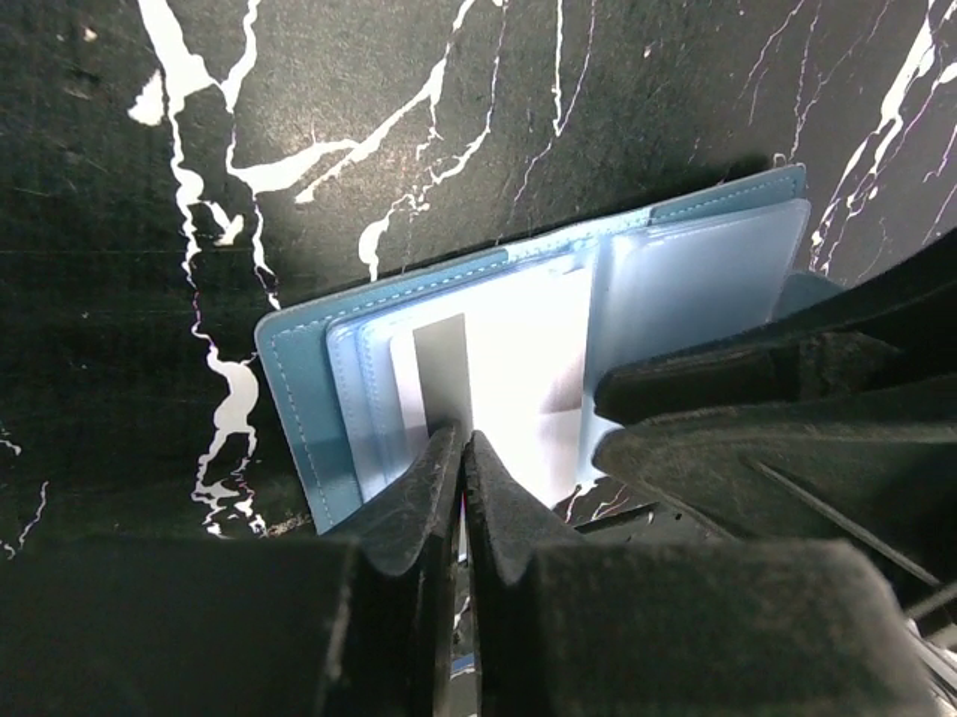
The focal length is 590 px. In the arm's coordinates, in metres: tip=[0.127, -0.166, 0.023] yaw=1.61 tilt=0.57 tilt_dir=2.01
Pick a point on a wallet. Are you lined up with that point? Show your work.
Wallet: pixel (497, 339)
Going straight down, the gripper lands at: (440, 411)
Error right in the picture ~ 0.013 m
Error up in the picture ~ 0.023 m
Picture right, in the arm's axes = (cos(yaw), sin(yaw)) = (cos(1.61), sin(1.61)) = (-0.039, 0.999)
Picture up, in the arm's axes = (-sin(yaw), cos(yaw)) = (-0.999, -0.039)
Move = error right * picture right + error up * picture up = 0.013 * (-0.039, 0.999) + 0.023 * (-0.999, -0.039) = (-0.023, 0.012) m
New position = tip + move = (0.127, -0.166) + (-0.023, 0.012) = (0.104, -0.154) m
Distance to move = sqrt((-0.023)**2 + 0.012**2) = 0.026 m
Lined up (within 0.02 m)? 0.026 >= 0.02, so no
